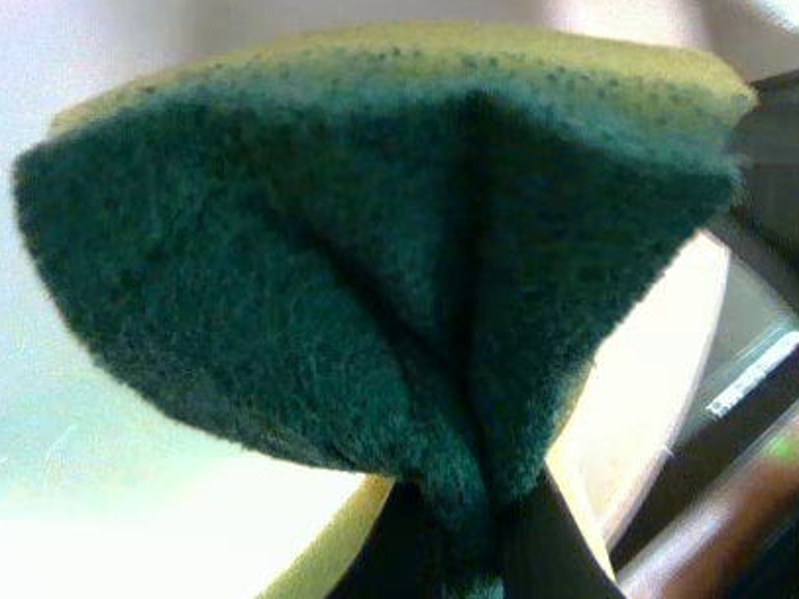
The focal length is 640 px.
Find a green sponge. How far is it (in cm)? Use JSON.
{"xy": [354, 222], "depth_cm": 6.7}
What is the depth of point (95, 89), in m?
0.09
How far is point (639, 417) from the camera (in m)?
0.18
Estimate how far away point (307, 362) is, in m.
0.07
